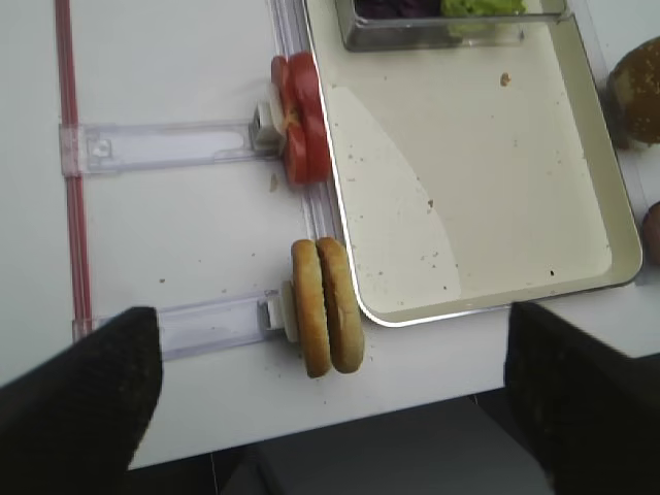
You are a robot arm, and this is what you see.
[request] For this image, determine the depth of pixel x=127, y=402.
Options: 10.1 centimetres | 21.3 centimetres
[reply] 10.1 centimetres
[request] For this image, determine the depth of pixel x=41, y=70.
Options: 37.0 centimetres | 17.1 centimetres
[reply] 37.0 centimetres
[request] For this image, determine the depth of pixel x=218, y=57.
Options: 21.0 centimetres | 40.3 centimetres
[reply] 40.3 centimetres
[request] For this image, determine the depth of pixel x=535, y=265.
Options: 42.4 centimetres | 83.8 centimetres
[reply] 42.4 centimetres
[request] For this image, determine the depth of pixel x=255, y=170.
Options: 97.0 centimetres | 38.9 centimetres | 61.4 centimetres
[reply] 38.9 centimetres
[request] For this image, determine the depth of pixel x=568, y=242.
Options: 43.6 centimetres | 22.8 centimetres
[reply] 43.6 centimetres
